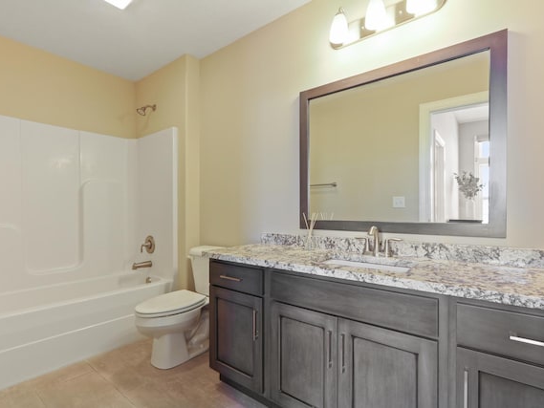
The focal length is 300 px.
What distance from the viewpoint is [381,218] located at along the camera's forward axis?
68.9 inches

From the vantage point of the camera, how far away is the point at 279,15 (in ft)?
7.12

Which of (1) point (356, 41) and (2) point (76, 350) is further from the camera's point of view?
(2) point (76, 350)

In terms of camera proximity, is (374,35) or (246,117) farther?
(246,117)

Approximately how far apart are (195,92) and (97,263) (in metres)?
1.91

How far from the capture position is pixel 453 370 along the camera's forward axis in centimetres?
104

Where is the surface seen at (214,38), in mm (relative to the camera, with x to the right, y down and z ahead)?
(-471, -1352, 2457)

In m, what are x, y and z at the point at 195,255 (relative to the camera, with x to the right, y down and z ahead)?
(-0.64, 0.43, 2.49)

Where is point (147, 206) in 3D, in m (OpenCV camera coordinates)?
(-1.26, 0.03, 3.03)

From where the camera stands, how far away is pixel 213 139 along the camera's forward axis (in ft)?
8.74

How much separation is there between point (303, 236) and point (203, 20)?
1733mm

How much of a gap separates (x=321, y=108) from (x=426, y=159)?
2.38 ft

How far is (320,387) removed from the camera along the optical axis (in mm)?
1354

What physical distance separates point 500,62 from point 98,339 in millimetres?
3017

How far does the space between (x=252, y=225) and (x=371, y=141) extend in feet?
3.50

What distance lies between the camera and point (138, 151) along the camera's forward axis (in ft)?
10.4

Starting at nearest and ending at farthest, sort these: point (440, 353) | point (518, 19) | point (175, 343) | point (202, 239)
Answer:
point (440, 353) → point (518, 19) → point (175, 343) → point (202, 239)

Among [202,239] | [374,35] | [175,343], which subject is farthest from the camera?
[202,239]

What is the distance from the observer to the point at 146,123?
317 cm

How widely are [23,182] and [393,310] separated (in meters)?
2.96

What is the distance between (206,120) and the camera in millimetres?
2730

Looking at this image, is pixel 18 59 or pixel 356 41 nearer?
pixel 356 41

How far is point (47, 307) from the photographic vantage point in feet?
6.74
